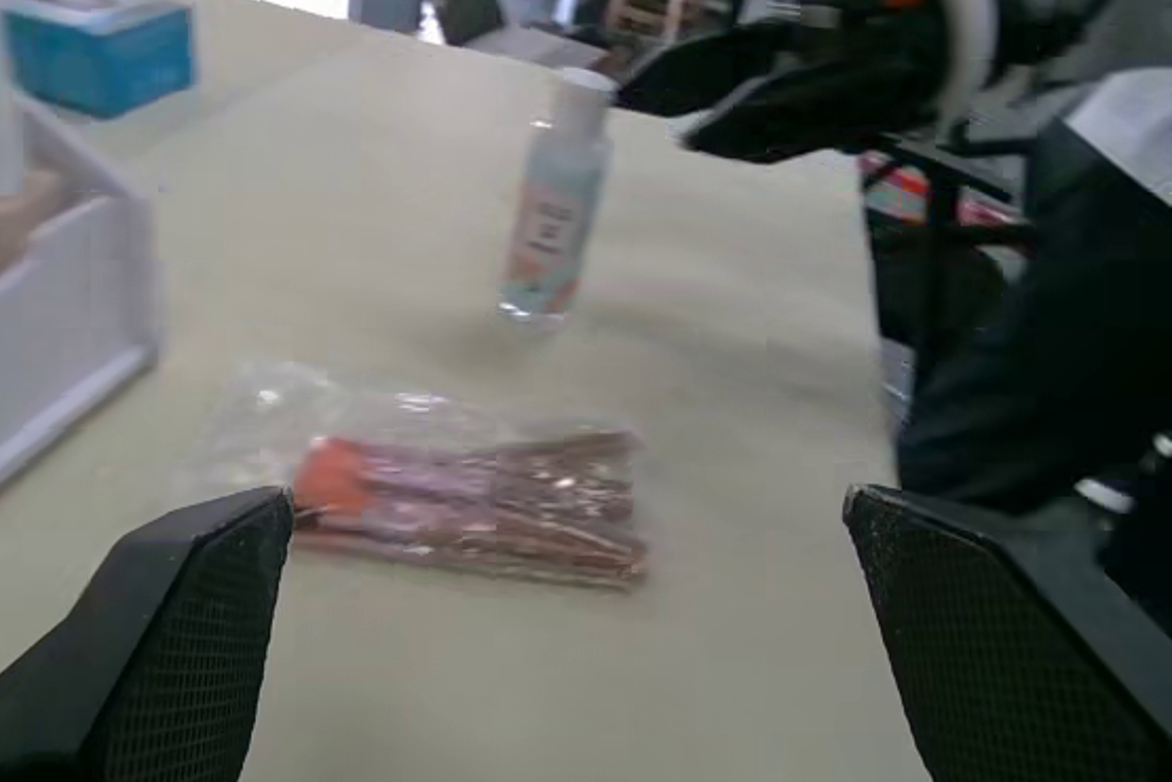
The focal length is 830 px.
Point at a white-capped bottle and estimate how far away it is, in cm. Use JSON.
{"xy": [569, 153], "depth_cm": 32.1}
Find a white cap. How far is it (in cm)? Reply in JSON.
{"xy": [583, 100], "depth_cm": 30.9}
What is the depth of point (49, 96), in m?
0.46
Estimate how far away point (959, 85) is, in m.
0.30
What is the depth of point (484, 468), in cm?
27.8
